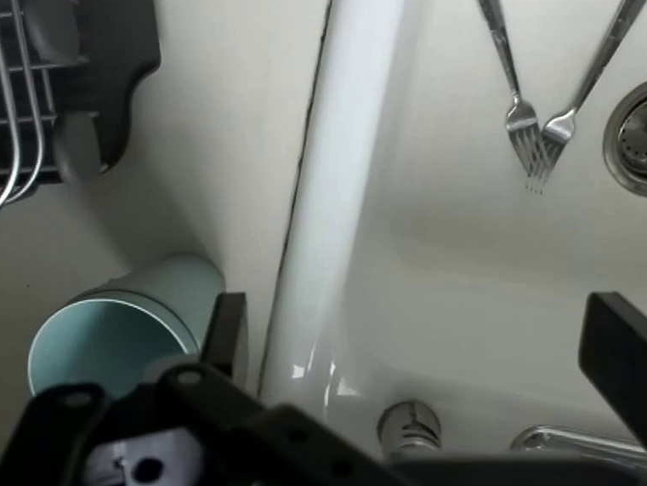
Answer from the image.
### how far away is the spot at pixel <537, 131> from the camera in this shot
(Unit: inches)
Close to 23.1 in.

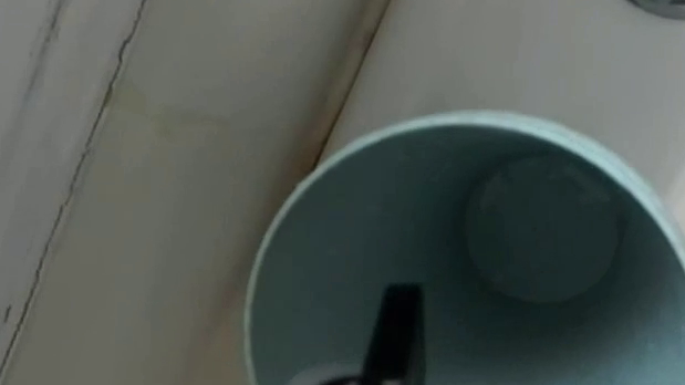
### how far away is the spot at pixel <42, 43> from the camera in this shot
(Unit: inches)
Close to 9.0 in.

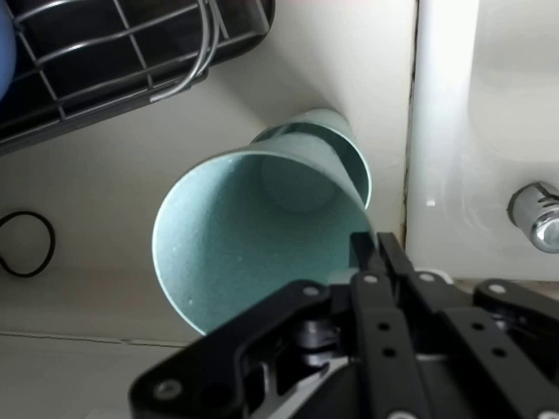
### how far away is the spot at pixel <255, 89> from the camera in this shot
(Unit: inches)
Close to 15.0 in.

